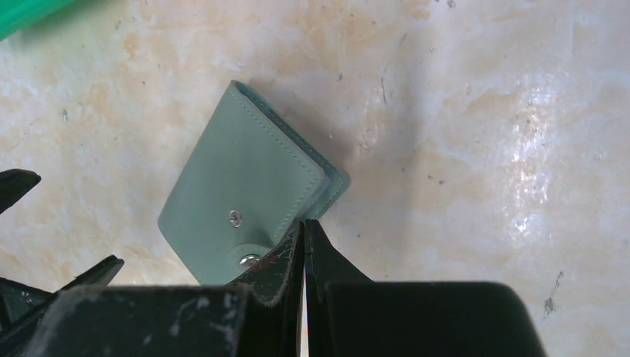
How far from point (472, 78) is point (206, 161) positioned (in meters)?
0.14

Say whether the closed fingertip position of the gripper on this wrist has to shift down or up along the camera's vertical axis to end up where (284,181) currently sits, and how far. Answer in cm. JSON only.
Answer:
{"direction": "up", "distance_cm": 2.0}

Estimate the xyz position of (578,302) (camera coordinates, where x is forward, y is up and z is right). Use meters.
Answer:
(0.143, -0.055, 0.119)

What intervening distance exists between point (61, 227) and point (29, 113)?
9.4 centimetres

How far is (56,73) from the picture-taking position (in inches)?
8.73

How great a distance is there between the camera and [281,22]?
15.8 cm

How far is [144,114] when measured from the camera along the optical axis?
8.01 inches

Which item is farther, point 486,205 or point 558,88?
point 486,205

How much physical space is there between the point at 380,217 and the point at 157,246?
0.16 m

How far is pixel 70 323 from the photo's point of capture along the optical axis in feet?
0.10

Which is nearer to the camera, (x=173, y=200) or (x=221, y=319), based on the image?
(x=221, y=319)

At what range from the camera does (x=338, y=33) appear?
0.15m

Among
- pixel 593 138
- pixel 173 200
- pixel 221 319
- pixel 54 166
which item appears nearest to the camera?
pixel 221 319

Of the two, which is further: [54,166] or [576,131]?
[54,166]

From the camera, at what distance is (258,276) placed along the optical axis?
0.08 metres

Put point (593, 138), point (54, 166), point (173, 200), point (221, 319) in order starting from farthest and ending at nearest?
point (54, 166) → point (173, 200) → point (593, 138) → point (221, 319)

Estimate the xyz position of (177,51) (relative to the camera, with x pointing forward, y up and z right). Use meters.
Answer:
(0.183, 0.074, -0.079)

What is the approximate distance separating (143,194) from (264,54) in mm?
132

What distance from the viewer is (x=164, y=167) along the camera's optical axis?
0.686 feet

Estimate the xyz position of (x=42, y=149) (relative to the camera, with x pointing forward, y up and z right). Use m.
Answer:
(0.248, 0.024, -0.214)

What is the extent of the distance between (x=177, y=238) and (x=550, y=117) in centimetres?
20.0

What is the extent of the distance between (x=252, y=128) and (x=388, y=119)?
6.5 cm

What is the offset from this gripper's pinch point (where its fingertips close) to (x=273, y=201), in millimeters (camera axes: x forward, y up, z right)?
(8, 10, -17)

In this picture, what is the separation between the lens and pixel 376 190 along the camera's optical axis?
0.16 meters

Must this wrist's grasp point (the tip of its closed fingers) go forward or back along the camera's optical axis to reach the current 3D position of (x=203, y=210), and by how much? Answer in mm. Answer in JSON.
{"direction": "forward", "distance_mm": 31}

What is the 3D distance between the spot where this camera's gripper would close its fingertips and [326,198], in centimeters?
1.9

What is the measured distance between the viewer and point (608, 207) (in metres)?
0.13
